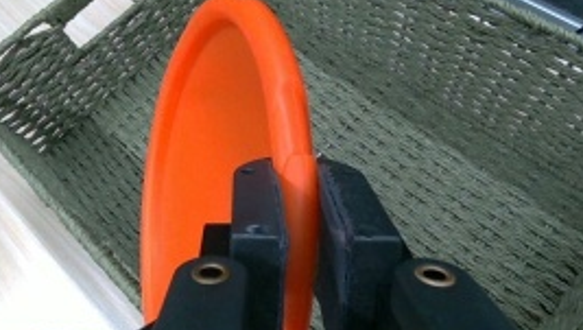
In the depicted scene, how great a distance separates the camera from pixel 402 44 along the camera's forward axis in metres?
0.364

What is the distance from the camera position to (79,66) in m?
0.373

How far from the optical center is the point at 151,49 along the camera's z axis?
0.426 metres

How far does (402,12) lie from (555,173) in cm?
15.9

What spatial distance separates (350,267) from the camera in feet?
0.247

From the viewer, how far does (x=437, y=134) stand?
0.378 meters

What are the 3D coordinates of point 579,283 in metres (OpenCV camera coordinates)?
(0.178, 0.073, 0.311)

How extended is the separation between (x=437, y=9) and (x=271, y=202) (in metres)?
0.272

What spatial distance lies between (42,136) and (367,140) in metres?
0.272

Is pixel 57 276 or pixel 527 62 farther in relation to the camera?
pixel 57 276

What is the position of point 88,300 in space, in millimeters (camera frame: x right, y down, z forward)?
(-157, 105, 354)

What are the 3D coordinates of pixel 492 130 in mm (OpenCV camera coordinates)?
(149, -26, 370)

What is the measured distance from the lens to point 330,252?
0.084 metres

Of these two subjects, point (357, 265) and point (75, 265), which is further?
point (75, 265)

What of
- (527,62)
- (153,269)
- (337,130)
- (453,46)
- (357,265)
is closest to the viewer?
(357,265)

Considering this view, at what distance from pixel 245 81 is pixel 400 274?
128 mm

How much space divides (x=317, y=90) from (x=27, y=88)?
23.2 centimetres

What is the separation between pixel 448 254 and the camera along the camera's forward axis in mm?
339

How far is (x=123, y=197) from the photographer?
0.380 meters

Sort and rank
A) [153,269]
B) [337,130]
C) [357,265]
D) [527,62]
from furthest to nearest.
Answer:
[337,130] > [527,62] > [153,269] > [357,265]

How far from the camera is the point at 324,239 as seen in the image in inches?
3.43

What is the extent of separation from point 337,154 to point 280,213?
0.983 feet
